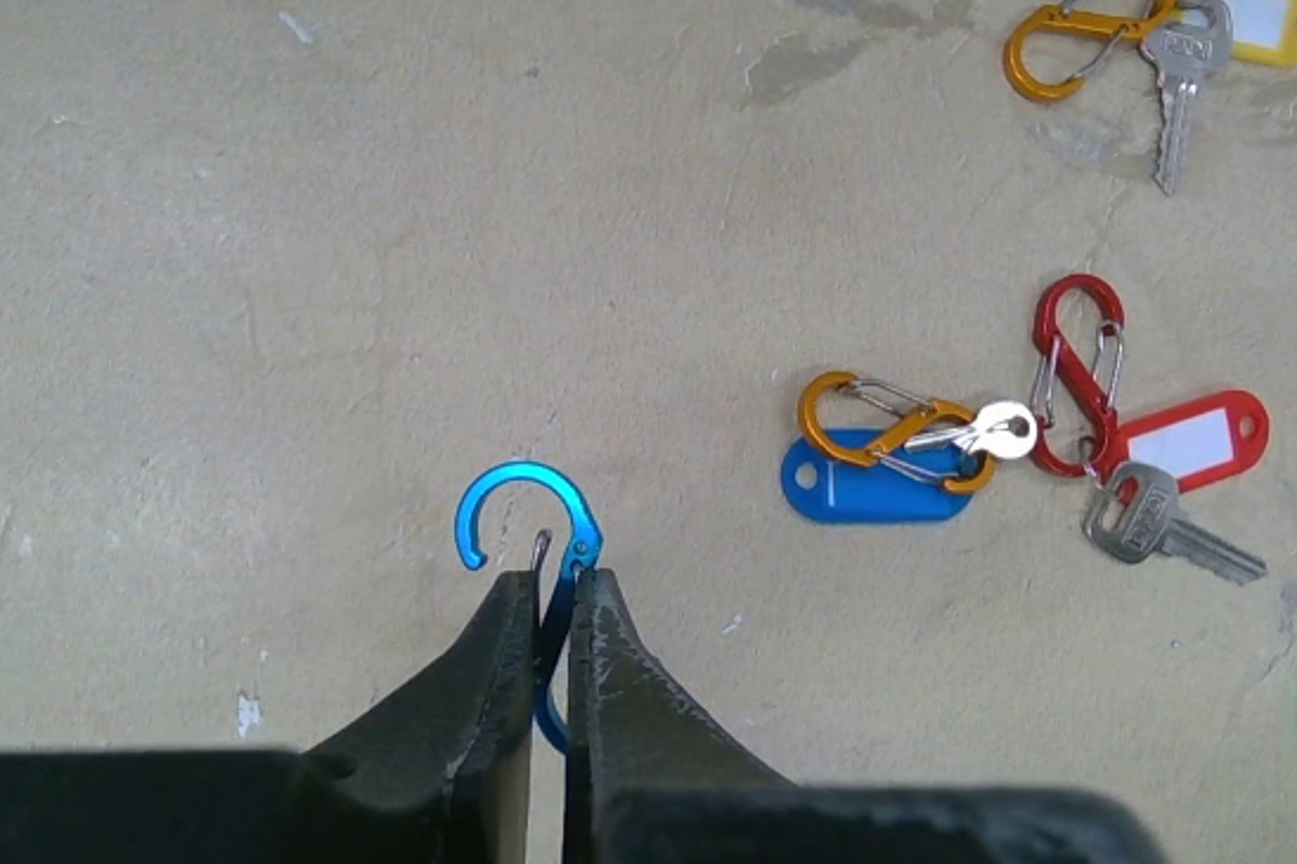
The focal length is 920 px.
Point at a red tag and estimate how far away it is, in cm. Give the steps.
Pixel: (1210, 439)
Endpoints: (1171, 407), (1197, 485)
Size in the image = √((1197 - 1171)² + (485 - 407)²) = 82 px
Actual size ≈ 2.2 cm
Depth = focal length · actual size / size in the image = 920 · 2.2 / 82 = 24.7 cm
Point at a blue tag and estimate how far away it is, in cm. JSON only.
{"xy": [843, 493], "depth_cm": 21.7}
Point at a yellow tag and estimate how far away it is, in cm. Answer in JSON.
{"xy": [1274, 13], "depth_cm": 24.5}
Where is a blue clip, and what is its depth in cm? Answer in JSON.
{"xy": [585, 545], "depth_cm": 14.6}
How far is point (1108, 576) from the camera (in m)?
0.230
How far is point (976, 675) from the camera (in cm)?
22.2
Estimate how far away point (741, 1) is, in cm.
22.3
